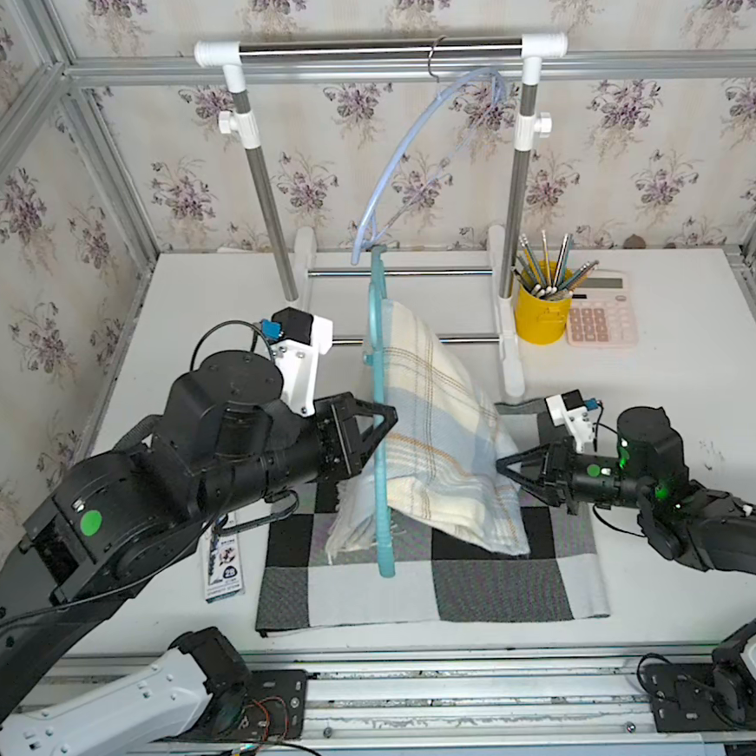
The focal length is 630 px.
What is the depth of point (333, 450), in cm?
50.4
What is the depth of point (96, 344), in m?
1.081
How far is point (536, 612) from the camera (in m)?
0.804
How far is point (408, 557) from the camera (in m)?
0.857
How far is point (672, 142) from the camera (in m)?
1.113
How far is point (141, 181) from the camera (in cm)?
115.0
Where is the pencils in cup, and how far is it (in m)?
(543, 277), 1.065 m
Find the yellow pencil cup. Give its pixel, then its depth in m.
(537, 320), 1.037 m
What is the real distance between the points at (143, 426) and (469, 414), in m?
0.417
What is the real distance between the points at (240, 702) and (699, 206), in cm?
108.3
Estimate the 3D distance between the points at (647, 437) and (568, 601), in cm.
28.0
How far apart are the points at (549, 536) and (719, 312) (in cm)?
54.4
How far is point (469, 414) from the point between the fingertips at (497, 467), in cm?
9.4
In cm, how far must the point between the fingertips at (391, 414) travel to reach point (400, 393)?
9.5
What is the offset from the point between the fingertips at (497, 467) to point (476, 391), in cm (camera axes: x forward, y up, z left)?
0.0, 9.7, 2.7
